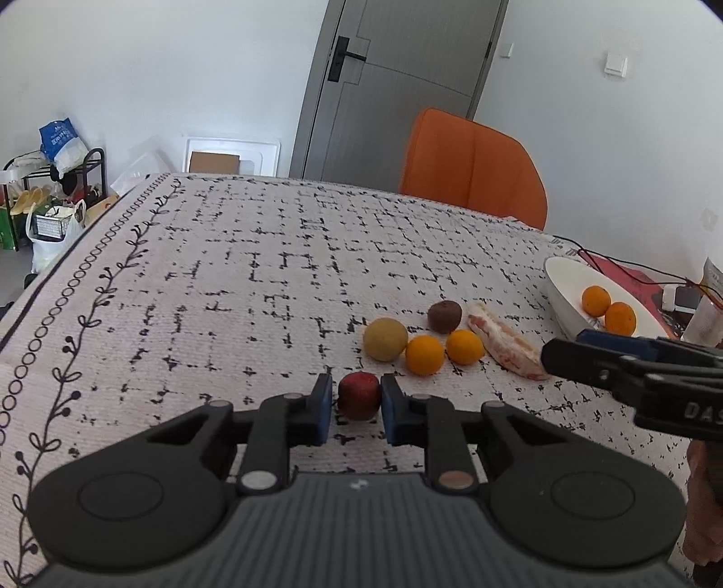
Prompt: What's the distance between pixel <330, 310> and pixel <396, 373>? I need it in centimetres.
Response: around 6.2 centimetres

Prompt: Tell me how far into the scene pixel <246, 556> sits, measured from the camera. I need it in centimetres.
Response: around 3.9 centimetres

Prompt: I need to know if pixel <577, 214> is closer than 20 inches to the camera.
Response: no

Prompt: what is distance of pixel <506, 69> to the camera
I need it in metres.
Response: around 1.254 metres

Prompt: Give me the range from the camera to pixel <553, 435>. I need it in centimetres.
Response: around 7.3 centimetres

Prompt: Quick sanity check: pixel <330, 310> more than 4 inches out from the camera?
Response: yes

